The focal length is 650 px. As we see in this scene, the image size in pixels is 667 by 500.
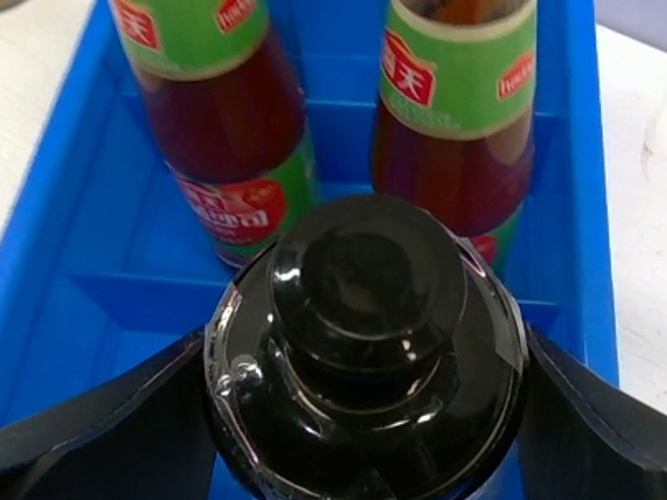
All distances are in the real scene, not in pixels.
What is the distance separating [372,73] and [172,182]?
118 mm

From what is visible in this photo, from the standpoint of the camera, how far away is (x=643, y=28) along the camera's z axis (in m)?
0.341

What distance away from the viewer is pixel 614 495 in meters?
0.072

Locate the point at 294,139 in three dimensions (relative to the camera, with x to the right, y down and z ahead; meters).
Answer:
(-0.013, -0.037, 0.222)

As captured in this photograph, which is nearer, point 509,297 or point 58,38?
point 509,297

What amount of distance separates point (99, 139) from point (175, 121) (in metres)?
0.074

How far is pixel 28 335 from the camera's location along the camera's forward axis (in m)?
0.222

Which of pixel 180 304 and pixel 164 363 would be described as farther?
pixel 180 304

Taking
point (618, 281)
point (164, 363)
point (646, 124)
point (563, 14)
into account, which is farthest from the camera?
point (646, 124)

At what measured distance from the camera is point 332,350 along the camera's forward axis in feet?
0.308

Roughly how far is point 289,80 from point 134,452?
141 millimetres

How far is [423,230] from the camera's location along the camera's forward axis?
10.3cm

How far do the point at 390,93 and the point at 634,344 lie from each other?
0.569 feet

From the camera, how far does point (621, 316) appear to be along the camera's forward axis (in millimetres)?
274

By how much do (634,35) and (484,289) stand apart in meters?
0.295

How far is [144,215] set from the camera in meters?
0.302

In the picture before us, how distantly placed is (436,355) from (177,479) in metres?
0.051

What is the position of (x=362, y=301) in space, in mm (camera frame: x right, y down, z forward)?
(4, 8, 95)

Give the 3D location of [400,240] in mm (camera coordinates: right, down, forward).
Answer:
(11, -1, 101)

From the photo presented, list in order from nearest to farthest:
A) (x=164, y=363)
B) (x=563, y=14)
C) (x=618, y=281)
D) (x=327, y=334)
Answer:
(x=327, y=334), (x=164, y=363), (x=563, y=14), (x=618, y=281)

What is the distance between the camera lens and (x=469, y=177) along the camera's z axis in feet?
0.583

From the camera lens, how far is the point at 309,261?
98 mm
